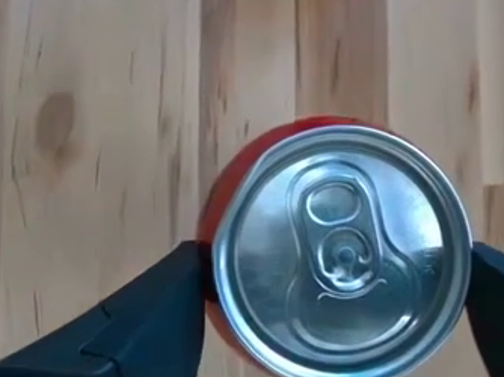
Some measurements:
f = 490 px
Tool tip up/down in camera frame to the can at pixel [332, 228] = up
